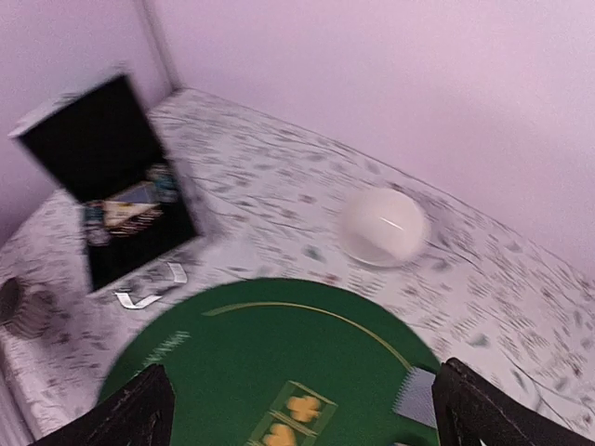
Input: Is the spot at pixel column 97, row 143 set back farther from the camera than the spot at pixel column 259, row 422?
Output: Yes
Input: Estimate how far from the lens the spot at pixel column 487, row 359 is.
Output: 31.9 centimeters
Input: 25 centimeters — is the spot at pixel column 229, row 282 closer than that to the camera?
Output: No
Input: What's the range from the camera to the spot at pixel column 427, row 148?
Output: 44.2 centimeters
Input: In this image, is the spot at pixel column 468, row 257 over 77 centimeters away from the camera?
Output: No
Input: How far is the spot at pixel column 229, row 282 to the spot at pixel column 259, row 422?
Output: 18.6 centimeters
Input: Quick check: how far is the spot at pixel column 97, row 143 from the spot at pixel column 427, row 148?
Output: 52.8 centimeters
